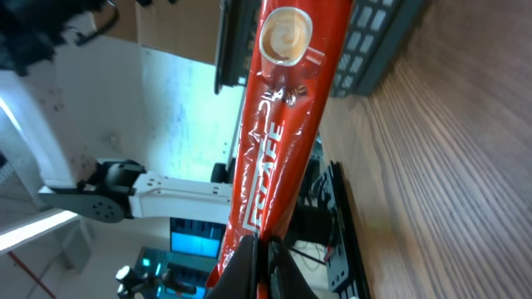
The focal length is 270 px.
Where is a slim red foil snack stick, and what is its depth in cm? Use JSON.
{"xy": [302, 28], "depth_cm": 8.4}
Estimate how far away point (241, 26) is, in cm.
39.3
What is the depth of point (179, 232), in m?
1.742
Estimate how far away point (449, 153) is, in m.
0.282
